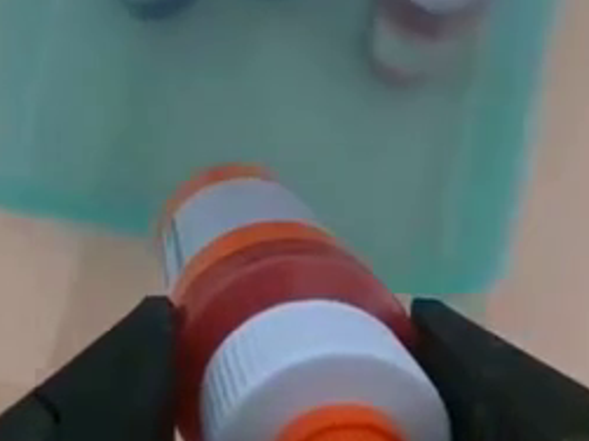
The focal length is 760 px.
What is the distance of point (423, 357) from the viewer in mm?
101

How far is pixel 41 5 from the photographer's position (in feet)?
1.000

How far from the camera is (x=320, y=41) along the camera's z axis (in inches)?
11.83

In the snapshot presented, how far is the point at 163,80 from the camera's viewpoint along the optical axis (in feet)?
0.989

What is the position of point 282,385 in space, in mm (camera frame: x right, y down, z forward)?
(-1, 18, 82)

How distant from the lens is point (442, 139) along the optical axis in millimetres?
297

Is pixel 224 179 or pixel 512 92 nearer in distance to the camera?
pixel 224 179

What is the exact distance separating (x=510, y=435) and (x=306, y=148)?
226mm

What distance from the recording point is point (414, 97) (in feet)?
0.978

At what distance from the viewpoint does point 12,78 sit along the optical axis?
30.3 centimetres

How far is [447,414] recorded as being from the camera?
9.1 centimetres

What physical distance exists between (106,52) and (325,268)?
0.753ft

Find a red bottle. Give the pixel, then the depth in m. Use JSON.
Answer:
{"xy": [282, 334], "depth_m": 0.087}

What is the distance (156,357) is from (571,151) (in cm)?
24.5

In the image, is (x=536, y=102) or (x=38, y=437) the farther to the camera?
(x=536, y=102)

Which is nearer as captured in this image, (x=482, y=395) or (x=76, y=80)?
(x=482, y=395)

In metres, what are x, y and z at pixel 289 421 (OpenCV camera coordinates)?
(-0.001, 0.022, 0.082)

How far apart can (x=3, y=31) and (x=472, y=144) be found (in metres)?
0.193
